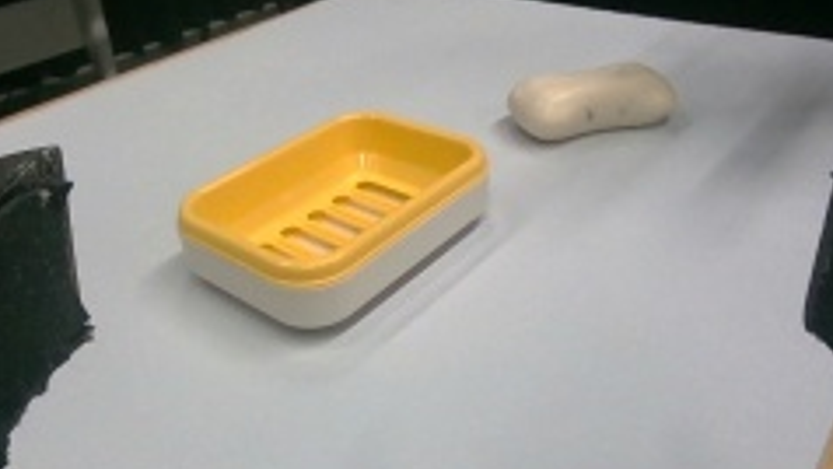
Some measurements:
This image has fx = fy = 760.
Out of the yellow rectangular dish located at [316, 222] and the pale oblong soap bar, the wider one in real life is the yellow rectangular dish.
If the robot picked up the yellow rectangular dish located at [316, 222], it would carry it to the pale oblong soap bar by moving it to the right in the frame.
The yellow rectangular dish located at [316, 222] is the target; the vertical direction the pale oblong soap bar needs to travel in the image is down.
